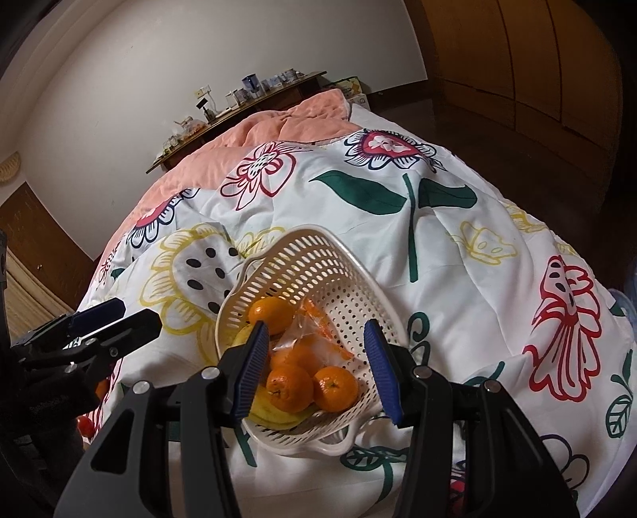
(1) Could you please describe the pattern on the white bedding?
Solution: It has large outlined flowers in red, yellow and dark blue, with green leaves and stems.
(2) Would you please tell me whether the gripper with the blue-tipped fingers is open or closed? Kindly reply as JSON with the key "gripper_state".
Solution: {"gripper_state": "open"}
(3) What depth would a depth sensor at the camera report for pixel 203,103? Use meters. Roughly is fine. Number only.
Solution: 1.9
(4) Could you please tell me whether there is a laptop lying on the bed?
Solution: No, there is no laptop on the bed.
